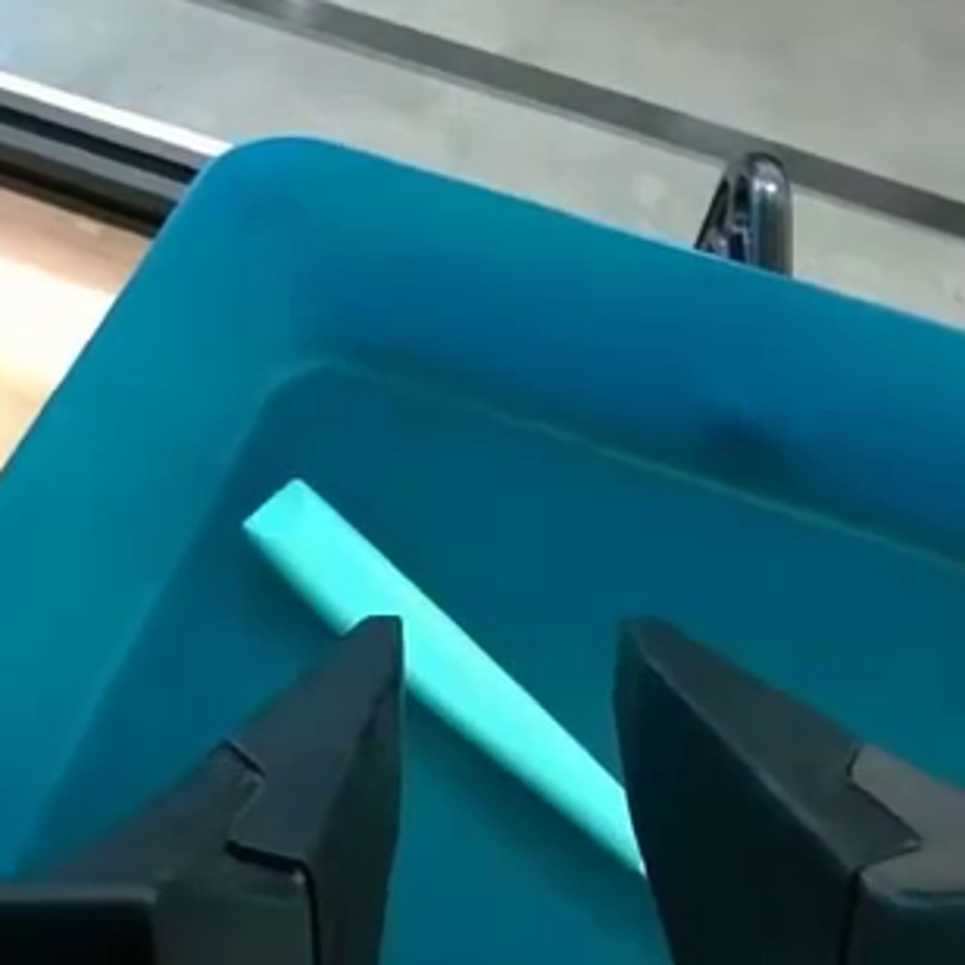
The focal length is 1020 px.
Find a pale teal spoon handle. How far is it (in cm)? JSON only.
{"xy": [435, 676], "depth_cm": 21.5}
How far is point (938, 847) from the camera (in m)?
0.061
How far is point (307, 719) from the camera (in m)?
0.079
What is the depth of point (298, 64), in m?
1.553
